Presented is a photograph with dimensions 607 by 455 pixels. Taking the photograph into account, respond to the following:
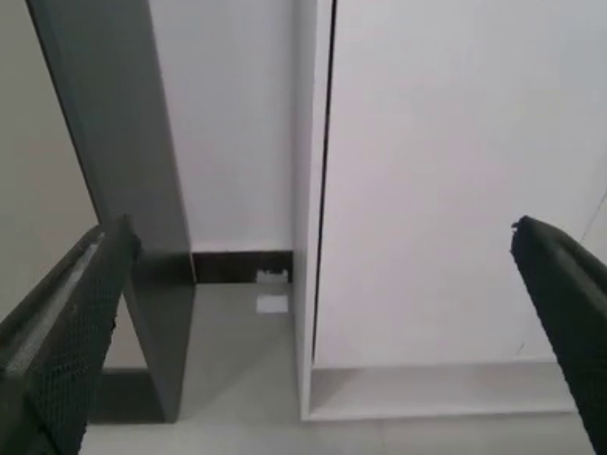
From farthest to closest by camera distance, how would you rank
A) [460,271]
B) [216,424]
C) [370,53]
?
[216,424] → [460,271] → [370,53]

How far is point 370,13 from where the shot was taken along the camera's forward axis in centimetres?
30.7

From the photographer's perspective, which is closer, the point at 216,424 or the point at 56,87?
the point at 56,87

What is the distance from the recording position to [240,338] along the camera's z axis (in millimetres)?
732

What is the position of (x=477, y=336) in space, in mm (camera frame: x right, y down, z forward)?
(185, 117, 541)

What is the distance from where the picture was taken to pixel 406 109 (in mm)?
354

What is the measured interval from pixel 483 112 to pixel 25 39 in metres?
0.301

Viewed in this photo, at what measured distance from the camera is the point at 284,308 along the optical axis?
770mm

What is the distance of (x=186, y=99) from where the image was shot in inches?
24.12

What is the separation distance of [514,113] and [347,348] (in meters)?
0.297

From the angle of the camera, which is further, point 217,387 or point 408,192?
point 217,387

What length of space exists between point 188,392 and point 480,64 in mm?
542

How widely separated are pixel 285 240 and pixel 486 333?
1.098 feet

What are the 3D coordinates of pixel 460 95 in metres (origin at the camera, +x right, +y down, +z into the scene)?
(0.105, -0.089, 0.349)

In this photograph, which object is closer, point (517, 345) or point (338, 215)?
point (338, 215)

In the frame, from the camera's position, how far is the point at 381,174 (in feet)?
1.280

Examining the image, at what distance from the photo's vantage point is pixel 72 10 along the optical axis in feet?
1.117

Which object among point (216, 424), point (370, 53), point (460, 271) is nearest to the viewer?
point (370, 53)

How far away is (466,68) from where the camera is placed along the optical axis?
33.5 cm

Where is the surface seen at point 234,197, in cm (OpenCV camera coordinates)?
(-9.8, -4.2, 71.4)

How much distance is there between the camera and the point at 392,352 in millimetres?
555

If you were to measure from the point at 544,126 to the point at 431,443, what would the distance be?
44.0cm

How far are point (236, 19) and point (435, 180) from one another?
29.6 cm
